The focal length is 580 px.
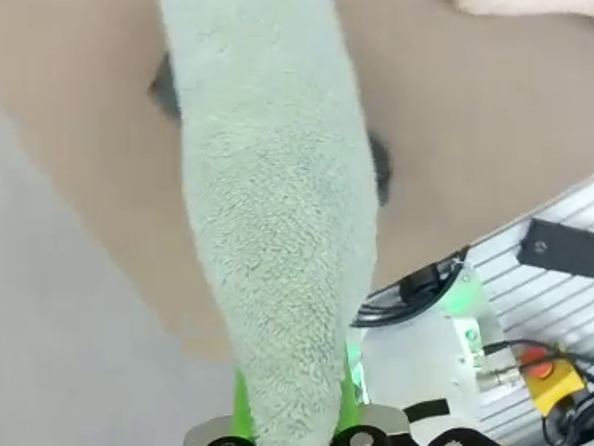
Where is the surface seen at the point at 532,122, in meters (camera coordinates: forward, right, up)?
(0.502, 0.218, 0.090)

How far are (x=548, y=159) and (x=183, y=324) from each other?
15.97 inches

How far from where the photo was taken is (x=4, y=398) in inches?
73.43

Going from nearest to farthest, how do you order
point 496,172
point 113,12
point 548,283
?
point 113,12, point 496,172, point 548,283

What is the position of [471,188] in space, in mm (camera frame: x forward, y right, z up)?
(532, 164, 32)

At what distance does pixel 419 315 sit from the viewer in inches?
28.80

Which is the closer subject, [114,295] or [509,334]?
[509,334]

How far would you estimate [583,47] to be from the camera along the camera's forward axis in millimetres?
469

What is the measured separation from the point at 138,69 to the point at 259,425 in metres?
0.433

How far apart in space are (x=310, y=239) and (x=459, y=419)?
0.512 metres

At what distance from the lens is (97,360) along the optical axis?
175.8 cm

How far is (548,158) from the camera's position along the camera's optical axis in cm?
51.7

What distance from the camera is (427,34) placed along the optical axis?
18.55 inches

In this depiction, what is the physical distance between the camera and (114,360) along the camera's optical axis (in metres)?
1.756

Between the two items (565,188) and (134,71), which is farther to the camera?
(565,188)

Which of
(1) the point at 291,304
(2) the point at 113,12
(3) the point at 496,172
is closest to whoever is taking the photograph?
(1) the point at 291,304

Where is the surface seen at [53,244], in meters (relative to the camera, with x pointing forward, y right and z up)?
(1.571, -0.696, -0.064)

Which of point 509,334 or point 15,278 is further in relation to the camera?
point 15,278

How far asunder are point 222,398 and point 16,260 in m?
0.784

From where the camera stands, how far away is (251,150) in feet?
0.489

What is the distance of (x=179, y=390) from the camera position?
1.804 metres

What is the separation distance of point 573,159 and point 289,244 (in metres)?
0.471

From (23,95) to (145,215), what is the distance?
0.548 feet
